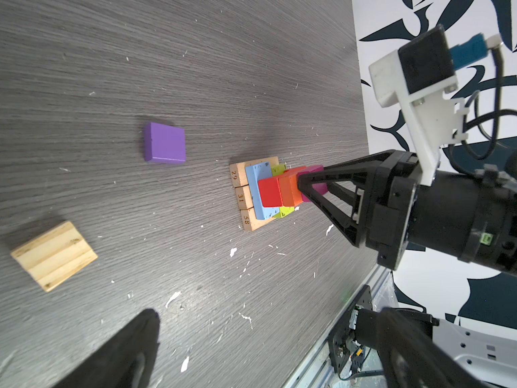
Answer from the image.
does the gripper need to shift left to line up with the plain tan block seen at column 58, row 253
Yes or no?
yes
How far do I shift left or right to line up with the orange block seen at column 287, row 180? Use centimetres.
2.5cm to the right
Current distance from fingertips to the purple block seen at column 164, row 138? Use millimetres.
161mm
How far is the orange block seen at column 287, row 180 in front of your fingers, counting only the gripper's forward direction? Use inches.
5.7in
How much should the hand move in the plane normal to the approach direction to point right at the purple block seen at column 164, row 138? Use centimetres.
8.4cm to the left, 4.0cm up
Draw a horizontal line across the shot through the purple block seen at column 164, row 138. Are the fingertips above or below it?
below
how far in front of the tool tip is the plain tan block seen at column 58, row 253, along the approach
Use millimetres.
51mm
